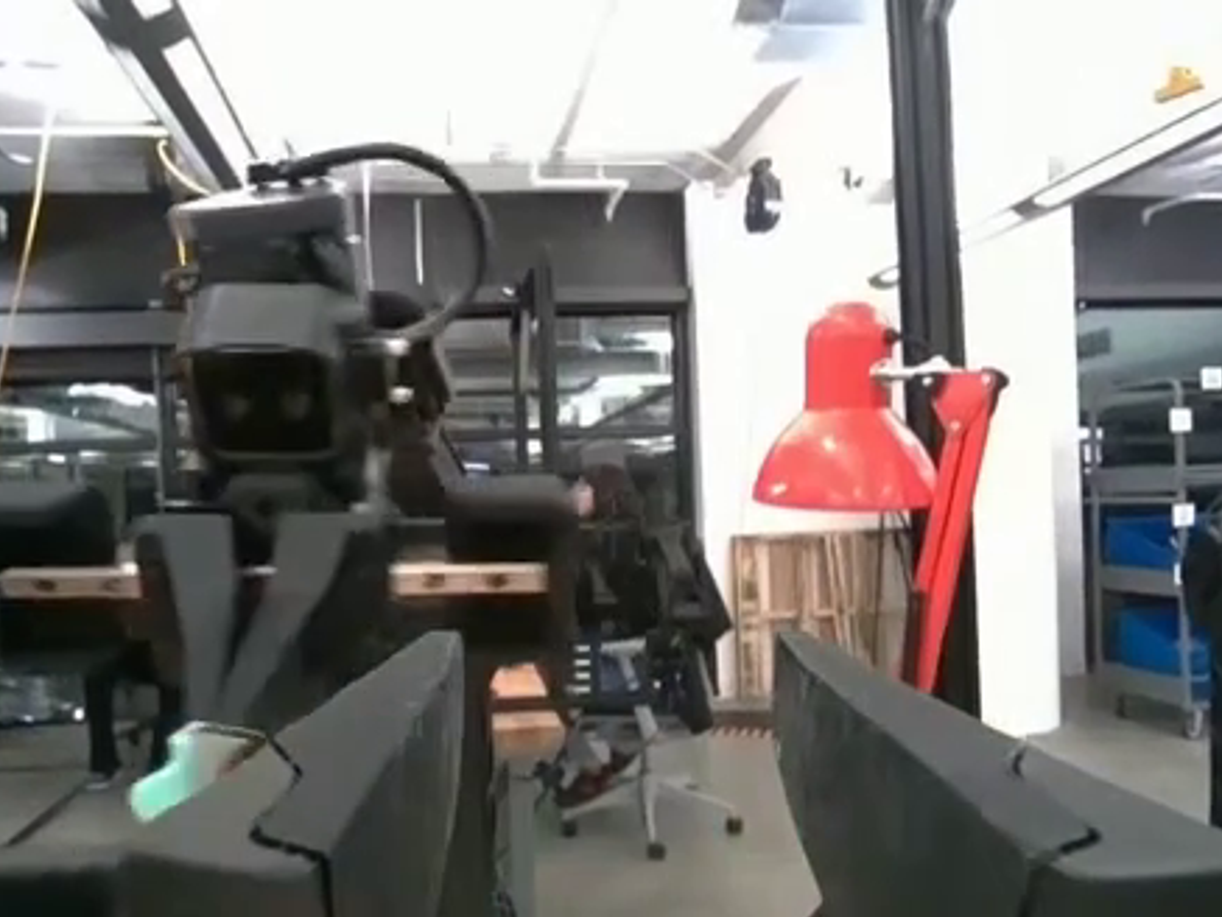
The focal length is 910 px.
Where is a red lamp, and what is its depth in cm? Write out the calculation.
Position in the image: (848, 462)
Opposite edges: (764, 467), (971, 514)
Size in the image = √((971 − 764)² + (514 − 467)²) = 212 px
Actual size ≈ 13.3 cm
Depth = focal length × actual size / size in the image = 910 × 13.3 / 212 = 57.1 cm
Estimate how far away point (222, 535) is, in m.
0.262
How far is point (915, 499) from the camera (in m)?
0.569
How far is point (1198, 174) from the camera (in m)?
4.914
